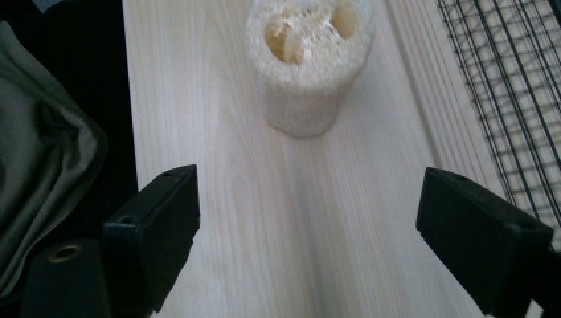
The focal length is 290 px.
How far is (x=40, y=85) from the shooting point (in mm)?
311

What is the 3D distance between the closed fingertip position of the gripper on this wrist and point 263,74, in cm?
5.3

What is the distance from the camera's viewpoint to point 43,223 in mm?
278

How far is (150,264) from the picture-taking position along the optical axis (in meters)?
0.07

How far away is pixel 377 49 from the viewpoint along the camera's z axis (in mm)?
217

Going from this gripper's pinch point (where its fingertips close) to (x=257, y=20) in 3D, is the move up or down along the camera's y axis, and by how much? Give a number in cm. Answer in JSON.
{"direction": "up", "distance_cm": 7.0}

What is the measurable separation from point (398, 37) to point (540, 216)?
0.508ft

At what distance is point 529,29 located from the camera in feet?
0.70

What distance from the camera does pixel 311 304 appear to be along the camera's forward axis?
0.604 feet

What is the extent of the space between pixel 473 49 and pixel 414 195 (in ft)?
0.39

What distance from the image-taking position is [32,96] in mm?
290

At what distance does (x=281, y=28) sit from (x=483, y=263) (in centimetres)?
11.6

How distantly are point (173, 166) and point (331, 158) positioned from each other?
113 millimetres

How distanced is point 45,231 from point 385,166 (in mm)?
322

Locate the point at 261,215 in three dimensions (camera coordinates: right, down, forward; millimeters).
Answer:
(-13, 39, 197)

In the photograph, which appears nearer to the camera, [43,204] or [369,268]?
[369,268]

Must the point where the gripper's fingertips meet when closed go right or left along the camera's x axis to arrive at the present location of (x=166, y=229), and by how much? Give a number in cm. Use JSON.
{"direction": "left", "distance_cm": 3.8}

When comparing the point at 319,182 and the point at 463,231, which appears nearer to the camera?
the point at 463,231

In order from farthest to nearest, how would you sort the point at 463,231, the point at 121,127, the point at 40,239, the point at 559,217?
the point at 121,127 > the point at 40,239 > the point at 559,217 > the point at 463,231

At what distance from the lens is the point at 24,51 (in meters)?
0.31

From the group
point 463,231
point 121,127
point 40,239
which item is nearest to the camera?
point 463,231

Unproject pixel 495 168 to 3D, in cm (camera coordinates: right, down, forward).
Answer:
(14.6, 0.7, 19.4)

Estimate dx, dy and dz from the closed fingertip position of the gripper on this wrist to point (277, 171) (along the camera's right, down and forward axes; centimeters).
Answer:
(-1.1, 0.2, 9.1)

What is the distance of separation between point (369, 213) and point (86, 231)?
0.29 meters

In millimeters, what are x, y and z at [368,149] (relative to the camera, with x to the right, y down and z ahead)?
(62, -7, 202)

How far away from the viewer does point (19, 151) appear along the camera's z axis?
0.901 ft

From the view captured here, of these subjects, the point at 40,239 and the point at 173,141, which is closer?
the point at 173,141
